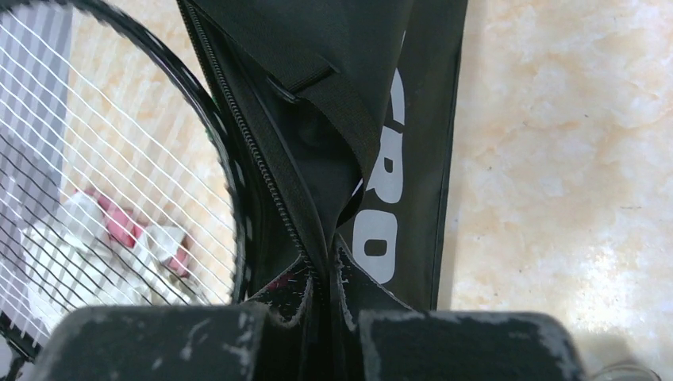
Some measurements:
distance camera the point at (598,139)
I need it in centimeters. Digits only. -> 27.0
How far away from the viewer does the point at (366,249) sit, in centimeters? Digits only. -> 17.9
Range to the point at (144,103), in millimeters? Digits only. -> 478
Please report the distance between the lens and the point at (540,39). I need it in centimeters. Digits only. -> 28.8
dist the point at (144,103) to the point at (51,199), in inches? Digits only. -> 10.4
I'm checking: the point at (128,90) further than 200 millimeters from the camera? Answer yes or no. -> yes
